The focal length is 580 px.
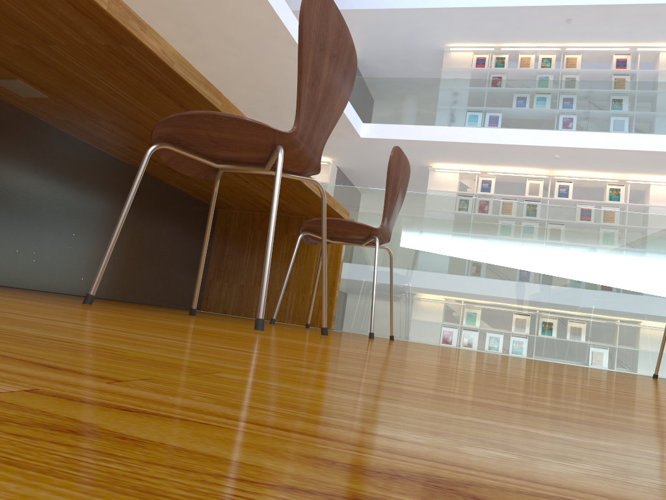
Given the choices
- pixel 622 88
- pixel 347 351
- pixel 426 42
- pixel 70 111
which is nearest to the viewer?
pixel 347 351

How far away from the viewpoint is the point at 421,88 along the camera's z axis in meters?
8.35

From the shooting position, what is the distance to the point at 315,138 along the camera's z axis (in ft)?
4.21

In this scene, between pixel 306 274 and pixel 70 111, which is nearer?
pixel 70 111

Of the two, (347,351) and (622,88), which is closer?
(347,351)

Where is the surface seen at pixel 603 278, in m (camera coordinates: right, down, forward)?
(1.30, 0.14, 2.77)

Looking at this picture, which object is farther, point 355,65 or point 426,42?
point 426,42

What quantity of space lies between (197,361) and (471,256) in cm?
273

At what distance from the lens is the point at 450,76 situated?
9415mm

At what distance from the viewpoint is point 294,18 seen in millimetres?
6076

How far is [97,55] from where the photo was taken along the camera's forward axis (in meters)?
1.33

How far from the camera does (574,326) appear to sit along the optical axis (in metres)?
2.76

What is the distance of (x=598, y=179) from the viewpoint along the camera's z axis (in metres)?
8.45

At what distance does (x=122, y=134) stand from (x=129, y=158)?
0.34 meters

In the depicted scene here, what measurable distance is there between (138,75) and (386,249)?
1.20 metres

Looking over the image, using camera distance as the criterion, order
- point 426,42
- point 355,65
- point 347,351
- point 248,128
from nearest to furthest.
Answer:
point 347,351 → point 248,128 → point 355,65 → point 426,42

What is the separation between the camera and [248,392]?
0.20m

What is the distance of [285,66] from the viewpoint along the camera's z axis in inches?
264

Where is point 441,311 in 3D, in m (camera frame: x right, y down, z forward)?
(0.54, 0.31, 2.89)

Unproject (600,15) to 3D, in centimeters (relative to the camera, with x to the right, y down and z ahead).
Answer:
(371, -325, 800)

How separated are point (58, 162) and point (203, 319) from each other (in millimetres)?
1156

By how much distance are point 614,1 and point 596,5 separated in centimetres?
22

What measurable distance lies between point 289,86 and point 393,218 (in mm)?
5372
